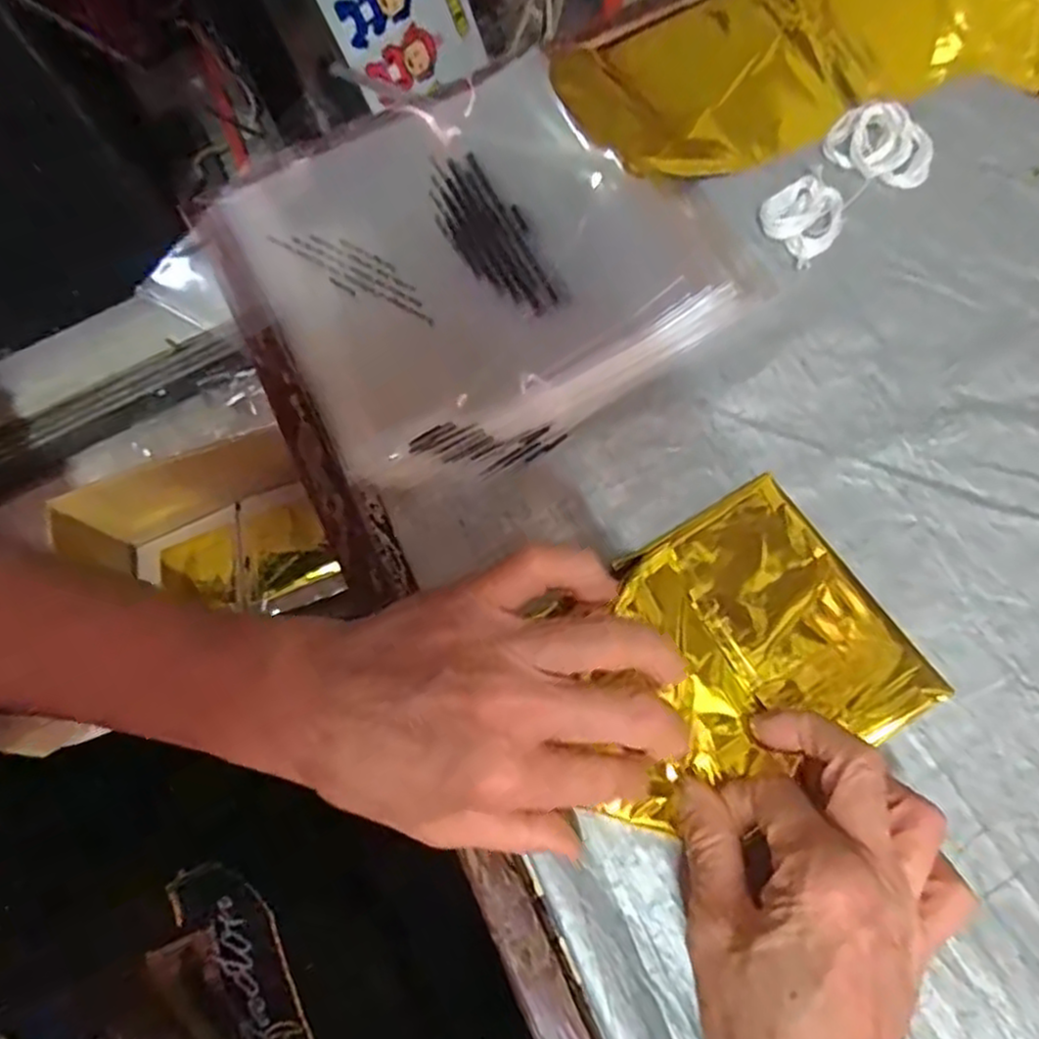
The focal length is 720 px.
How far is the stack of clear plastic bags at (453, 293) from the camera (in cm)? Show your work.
Endpoints: (346, 472), (714, 211)
True size ≈ 25.1 cm
Size in the image = √((714 − 346)² + (472 − 211)²) = 451 px
Depth = focal length × true size / size in the image = 720 × 25.1 / 451 = 40.1 cm
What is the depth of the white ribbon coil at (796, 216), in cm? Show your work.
Endpoints: (776, 241), (834, 187)
True size ≈ 4.5 cm
Size in the image = √((834 − 776)² + (241 − 187)²) = 79 px
Depth = focal length × true size / size in the image = 720 × 4.5 / 79 = 41.0 cm
